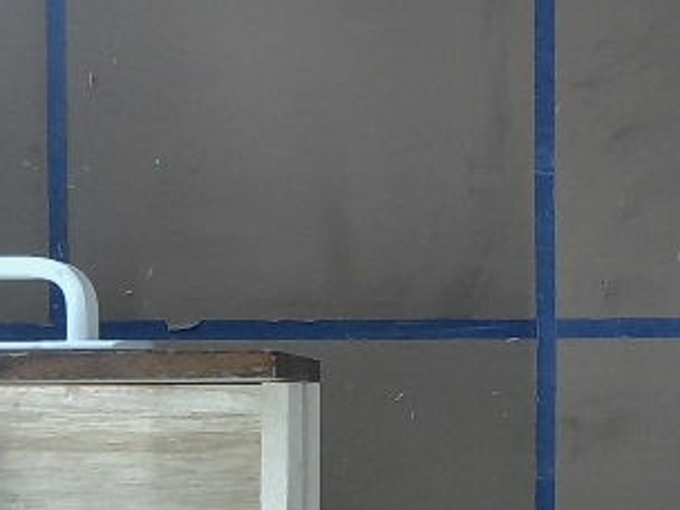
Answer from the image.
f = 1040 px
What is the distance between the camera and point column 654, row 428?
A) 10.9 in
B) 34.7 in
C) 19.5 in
C
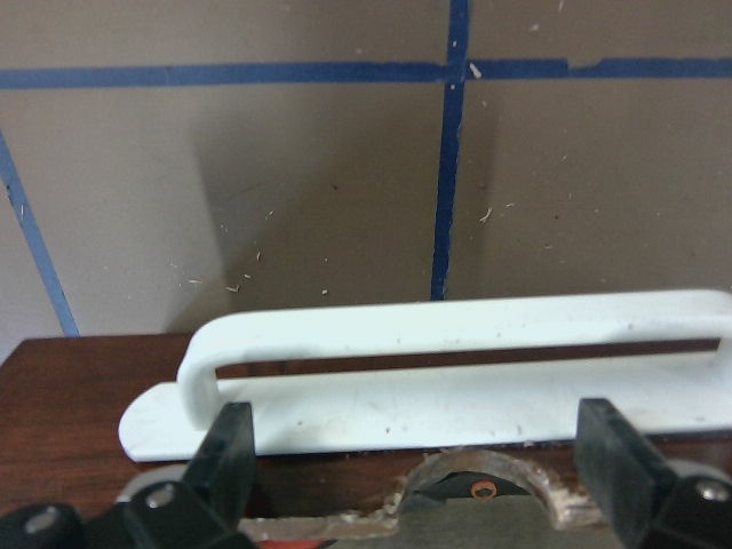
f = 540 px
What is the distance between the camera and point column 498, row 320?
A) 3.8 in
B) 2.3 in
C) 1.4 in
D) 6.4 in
D
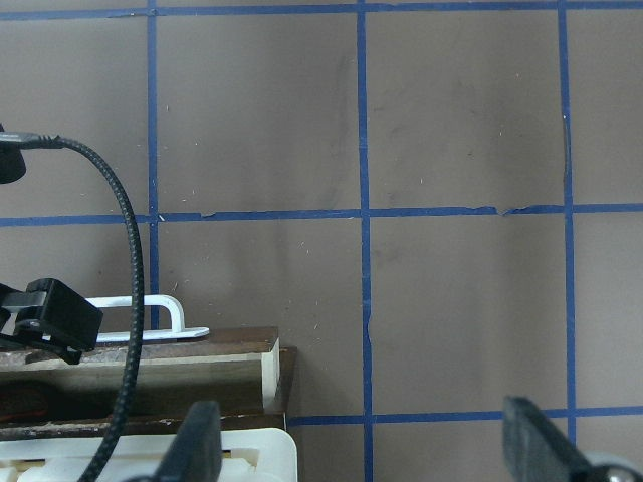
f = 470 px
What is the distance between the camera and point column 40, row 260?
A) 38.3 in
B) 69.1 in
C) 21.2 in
C
